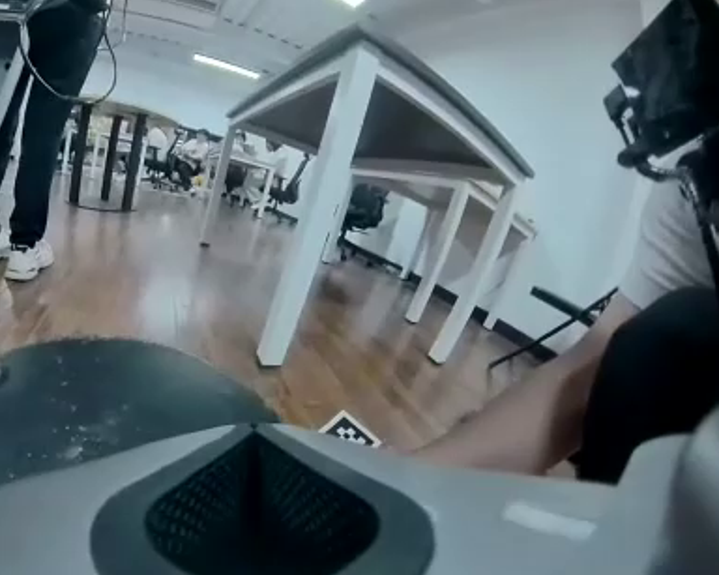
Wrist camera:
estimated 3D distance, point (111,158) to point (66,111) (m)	1.790
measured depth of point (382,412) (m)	0.613
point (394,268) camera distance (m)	2.479
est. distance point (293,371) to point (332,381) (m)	0.096
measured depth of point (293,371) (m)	0.627
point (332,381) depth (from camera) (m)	0.651
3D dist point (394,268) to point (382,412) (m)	1.929
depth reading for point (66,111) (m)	0.396
